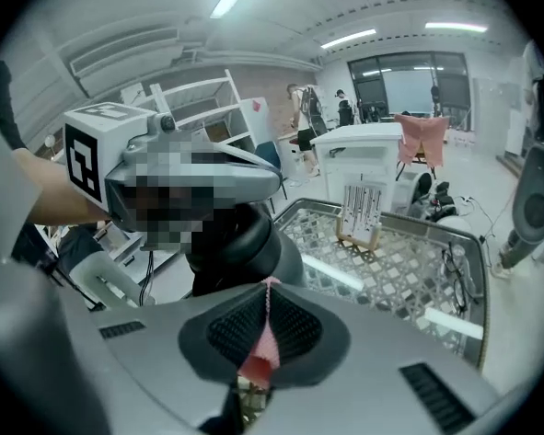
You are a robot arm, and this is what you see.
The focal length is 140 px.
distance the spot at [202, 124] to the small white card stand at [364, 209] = 93.8 inches
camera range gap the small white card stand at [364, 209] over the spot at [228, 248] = 6.4 inches
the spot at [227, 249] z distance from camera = 4.1 inches
